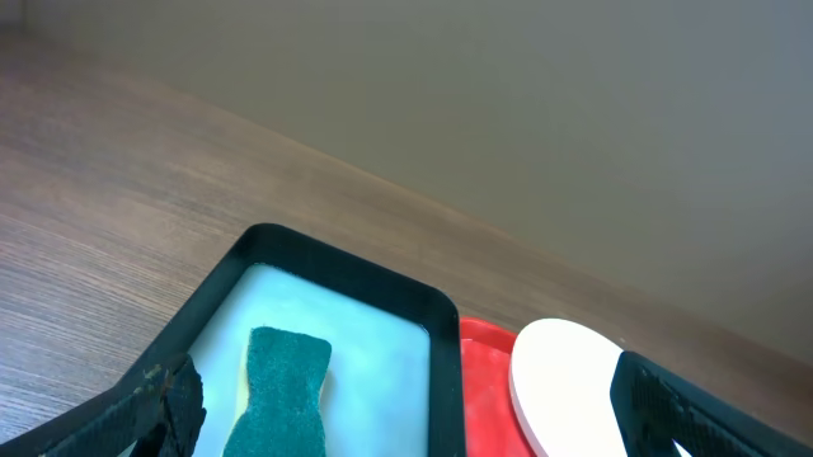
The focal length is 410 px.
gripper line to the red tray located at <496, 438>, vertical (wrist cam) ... down: 20.7 cm
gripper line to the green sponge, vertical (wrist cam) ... down: 12.3 cm
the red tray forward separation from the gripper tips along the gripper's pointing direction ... 13.9 cm
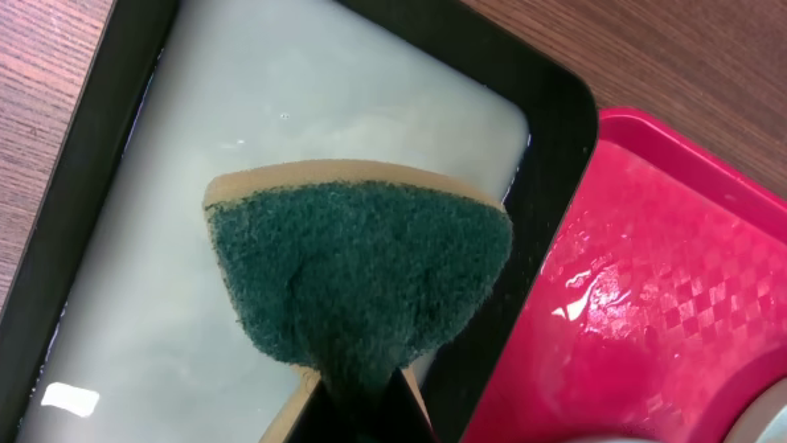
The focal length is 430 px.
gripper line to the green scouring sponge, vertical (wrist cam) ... up: 4.0 cm
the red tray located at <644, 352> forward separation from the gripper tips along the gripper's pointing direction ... 13.6 cm
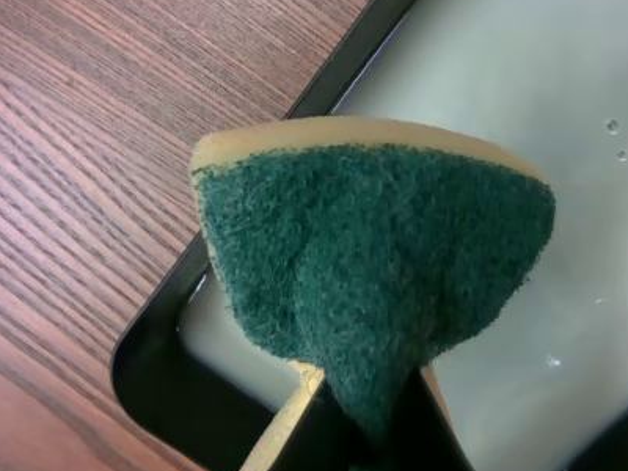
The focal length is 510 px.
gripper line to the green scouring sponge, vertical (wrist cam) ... up: 4.0 cm
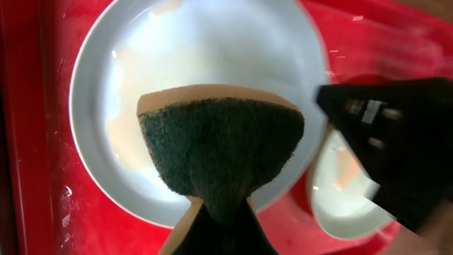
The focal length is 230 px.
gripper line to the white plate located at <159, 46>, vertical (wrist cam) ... up: 5.4 cm
